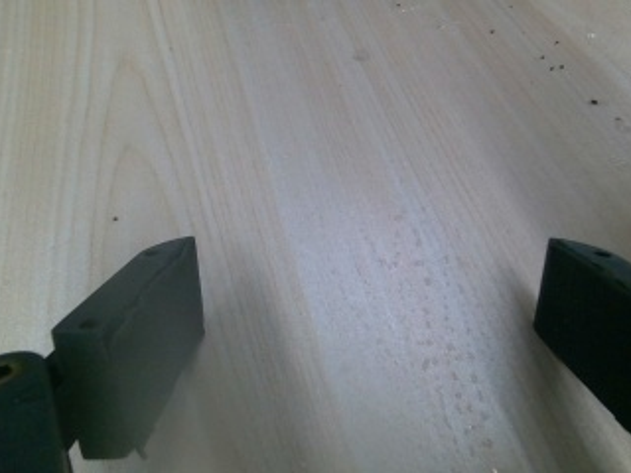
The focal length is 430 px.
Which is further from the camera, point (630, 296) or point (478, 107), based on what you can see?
point (478, 107)

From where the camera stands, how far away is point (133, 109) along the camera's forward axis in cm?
13.9

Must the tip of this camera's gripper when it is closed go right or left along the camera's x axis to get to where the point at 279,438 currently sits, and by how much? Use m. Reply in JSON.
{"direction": "left", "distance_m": 0.021}

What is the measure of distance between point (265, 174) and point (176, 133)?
0.033m

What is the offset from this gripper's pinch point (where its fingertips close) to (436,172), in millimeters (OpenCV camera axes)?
(22, -25, 11)

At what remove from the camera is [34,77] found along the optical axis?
14.9cm

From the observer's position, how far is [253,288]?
107mm

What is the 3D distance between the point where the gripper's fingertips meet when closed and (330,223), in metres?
0.014

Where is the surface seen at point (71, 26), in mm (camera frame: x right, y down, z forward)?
(-90, -78, 162)

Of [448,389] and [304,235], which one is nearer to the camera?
[448,389]

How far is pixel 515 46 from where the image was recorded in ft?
0.485

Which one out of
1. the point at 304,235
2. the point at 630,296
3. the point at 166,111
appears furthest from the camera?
the point at 166,111

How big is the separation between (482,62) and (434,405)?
0.114m

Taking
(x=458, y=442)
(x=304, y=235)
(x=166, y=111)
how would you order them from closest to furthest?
1. (x=458, y=442)
2. (x=304, y=235)
3. (x=166, y=111)

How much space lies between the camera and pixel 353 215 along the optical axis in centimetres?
11.7

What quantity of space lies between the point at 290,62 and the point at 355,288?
0.282 ft

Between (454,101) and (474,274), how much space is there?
61 millimetres

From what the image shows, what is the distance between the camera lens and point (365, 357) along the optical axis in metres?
0.098

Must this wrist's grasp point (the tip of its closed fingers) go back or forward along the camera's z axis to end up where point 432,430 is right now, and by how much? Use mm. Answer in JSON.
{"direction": "back", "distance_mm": 22}

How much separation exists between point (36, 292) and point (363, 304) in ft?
0.268

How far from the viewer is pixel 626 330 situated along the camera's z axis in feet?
0.212

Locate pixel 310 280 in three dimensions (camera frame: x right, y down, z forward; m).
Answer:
(-0.001, 0.011, 0.108)

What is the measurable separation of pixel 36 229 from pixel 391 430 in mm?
105

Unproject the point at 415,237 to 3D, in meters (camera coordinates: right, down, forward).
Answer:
(0.026, 0.000, 0.113)

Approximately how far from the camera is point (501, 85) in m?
0.139

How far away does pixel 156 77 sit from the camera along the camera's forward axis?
146 millimetres

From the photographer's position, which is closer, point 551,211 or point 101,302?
point 101,302
